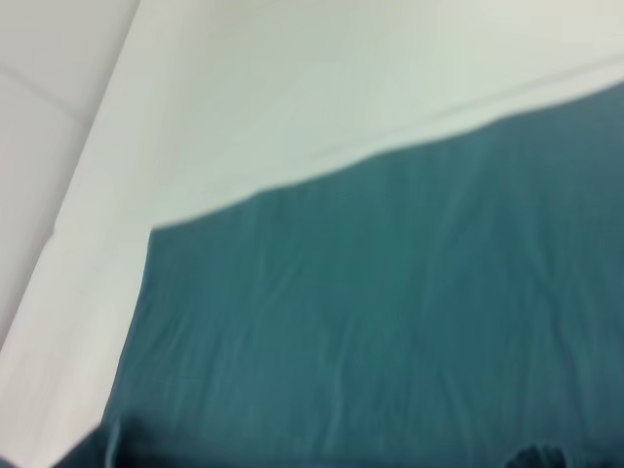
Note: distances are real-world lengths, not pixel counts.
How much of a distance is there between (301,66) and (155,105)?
0.308 m

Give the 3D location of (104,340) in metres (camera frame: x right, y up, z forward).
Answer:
(-0.232, -0.114, 0.649)

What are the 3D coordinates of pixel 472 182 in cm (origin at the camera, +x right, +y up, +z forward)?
(10.5, 3.6, 40.3)

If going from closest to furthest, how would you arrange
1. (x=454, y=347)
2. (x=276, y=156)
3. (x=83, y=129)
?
(x=454, y=347) < (x=276, y=156) < (x=83, y=129)

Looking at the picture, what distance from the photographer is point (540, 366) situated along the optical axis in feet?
1.055

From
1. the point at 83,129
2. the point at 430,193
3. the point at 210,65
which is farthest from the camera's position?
the point at 83,129

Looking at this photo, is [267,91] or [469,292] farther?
[267,91]

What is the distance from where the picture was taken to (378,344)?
0.397 m

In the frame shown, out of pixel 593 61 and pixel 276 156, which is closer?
pixel 593 61

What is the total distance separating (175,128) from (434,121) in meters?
0.416

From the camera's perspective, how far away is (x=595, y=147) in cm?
35.4

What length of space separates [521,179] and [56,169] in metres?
0.778

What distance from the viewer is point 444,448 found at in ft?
1.113

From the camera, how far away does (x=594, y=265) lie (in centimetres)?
32.4

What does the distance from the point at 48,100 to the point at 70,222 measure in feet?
0.718

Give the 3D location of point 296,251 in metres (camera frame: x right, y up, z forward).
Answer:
(-0.017, -0.013, 0.496)

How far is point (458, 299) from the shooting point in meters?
0.371

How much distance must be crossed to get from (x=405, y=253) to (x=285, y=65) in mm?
317

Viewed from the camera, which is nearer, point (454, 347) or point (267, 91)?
point (454, 347)

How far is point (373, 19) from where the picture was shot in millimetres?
568

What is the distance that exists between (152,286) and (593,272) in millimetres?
437

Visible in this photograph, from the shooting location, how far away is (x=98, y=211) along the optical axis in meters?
0.816

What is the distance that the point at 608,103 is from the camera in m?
0.361
